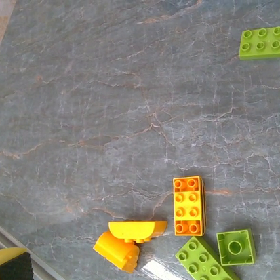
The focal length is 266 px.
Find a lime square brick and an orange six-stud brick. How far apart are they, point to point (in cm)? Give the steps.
Lime square brick: pixel (236, 246), depth ≈ 26.5 cm
Orange six-stud brick: pixel (188, 204), depth ≈ 29.0 cm
Gap across the image ≈ 5.9 cm
Depth gap = 29.0 - 26.5 = 2.5 cm
Total distance = sqrt(gap across the image^2 + depth gap^2) = sqrt(5.9^2 + 2.5^2) = 6.4 cm
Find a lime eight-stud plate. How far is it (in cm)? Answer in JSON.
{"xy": [271, 41], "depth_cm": 29.1}
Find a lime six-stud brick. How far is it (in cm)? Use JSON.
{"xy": [208, 268], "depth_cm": 26.9}
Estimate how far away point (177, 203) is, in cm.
29.5
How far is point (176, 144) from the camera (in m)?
0.332
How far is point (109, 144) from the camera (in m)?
0.381
